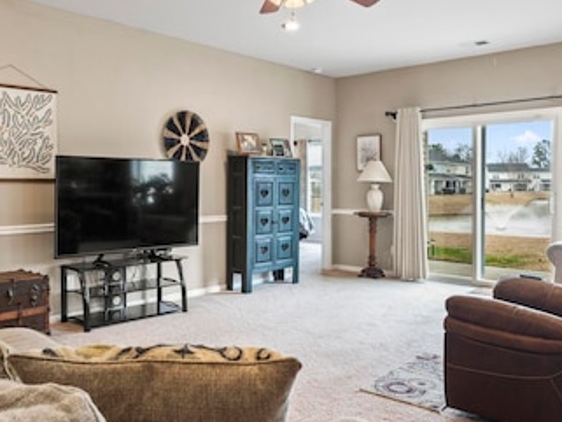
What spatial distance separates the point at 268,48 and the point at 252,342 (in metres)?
3.14

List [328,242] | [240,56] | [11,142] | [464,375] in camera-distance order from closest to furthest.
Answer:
[464,375]
[11,142]
[240,56]
[328,242]

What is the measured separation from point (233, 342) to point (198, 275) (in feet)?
5.42

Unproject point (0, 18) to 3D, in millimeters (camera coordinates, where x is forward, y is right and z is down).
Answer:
(3937, -2136, -1471)

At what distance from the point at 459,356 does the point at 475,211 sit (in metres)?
3.77

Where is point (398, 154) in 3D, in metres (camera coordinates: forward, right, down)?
(6.53, 1.44, -0.70)

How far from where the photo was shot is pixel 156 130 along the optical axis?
5057mm

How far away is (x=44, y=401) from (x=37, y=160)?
3.95 metres

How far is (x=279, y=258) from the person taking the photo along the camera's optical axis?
5943 mm

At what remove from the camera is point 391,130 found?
673 cm

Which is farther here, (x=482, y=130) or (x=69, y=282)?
(x=482, y=130)

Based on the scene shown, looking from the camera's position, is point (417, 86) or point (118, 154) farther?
point (417, 86)

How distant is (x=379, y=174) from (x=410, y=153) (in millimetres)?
454

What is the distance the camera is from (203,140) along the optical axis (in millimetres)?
5445

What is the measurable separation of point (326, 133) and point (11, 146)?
4211 millimetres

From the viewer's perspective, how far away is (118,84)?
472 cm

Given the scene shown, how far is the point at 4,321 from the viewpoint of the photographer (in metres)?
3.61

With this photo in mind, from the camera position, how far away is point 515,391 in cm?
251

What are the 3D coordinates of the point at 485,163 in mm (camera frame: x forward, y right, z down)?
(6058, 2332, -549)

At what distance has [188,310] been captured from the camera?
491 cm

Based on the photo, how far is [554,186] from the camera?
550 centimetres

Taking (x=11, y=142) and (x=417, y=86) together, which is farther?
(x=417, y=86)

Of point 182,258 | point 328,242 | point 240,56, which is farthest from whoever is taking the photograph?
point 328,242
